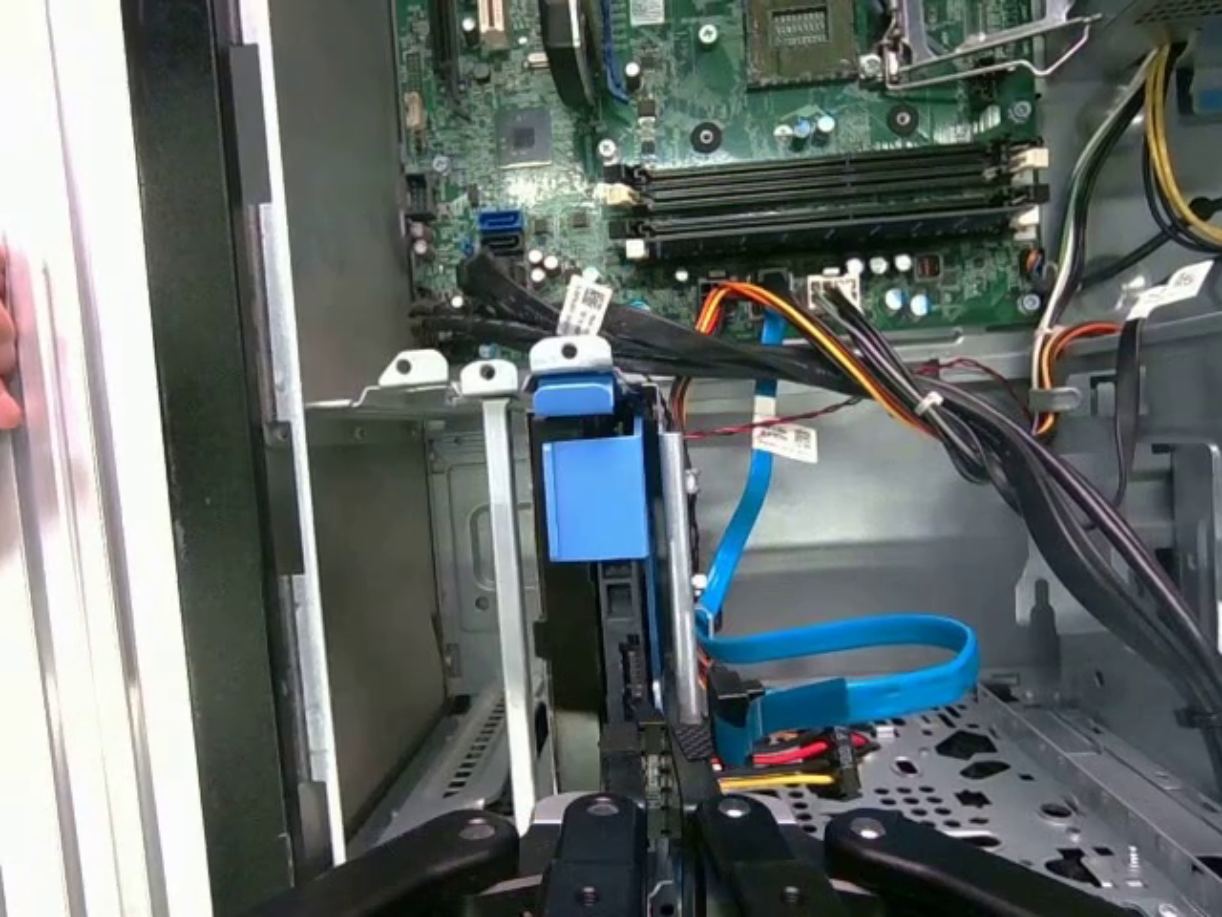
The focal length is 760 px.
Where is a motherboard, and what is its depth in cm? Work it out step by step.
Position in the image: (655, 148)
Endpoints: (403, 165), (1045, 165)
Span in pixels = 1045 - 403 = 642 px
Real span ≈ 24.1 cm
Distance from the camera = focal length × real span / span in pixels = 760 × 24.1 / 642 = 28.5 cm
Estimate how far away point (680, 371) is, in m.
0.24
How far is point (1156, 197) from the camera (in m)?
0.26
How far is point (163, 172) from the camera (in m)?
0.15
